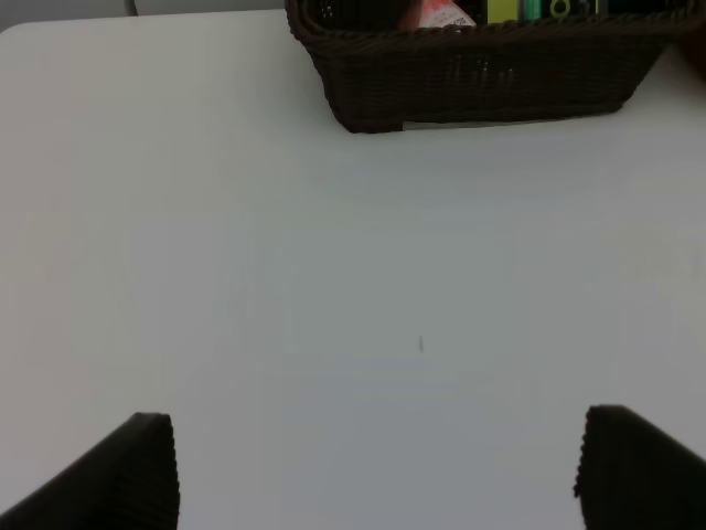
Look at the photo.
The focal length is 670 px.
### Left/right offset of the dark brown basket @ (549, 69) with respect to the end effector?
A. right 5.3 inches
B. left 5.3 inches
A

### Suppose you drive the end effector forward by 20 inches. Would you still come up short of the dark brown basket @ (549, 69)?
A. Yes
B. No
B

